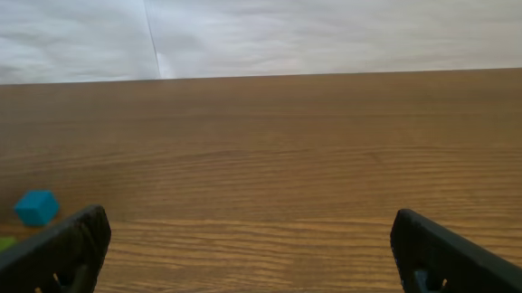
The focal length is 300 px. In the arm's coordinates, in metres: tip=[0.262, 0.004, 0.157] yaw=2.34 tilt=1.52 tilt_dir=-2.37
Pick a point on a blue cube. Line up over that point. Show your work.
Blue cube: pixel (38, 207)
Going straight down, the gripper lands: below the picture
Offset right in the picture ~ -0.234 m
Offset up in the picture ~ 0.153 m
Picture right, in the arm's axes = (cos(yaw), sin(yaw)) = (cos(2.34), sin(2.34)) = (-0.696, 0.718)
Picture up, in the arm's axes = (-sin(yaw), cos(yaw)) = (-0.718, -0.696)
Move = offset right * picture right + offset up * picture up = -0.234 * (-0.696, 0.718) + 0.153 * (-0.718, -0.696) = (0.053, -0.274) m
Target = tip + move = (0.262, 0.004) + (0.053, -0.274) = (0.315, -0.270) m
Length of the move = sqrt(0.053**2 + (-0.274)**2) = 0.279 m
Lined up before the move (within 0.02 m)? 0.279 >= 0.02, so no
